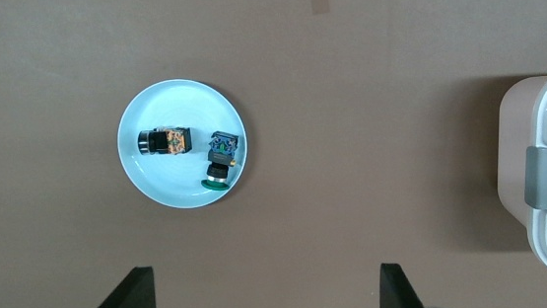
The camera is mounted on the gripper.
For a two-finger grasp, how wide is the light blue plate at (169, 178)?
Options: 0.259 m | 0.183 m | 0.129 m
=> 0.183 m
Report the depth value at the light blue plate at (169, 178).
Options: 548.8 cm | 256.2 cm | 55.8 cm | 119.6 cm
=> 55.8 cm
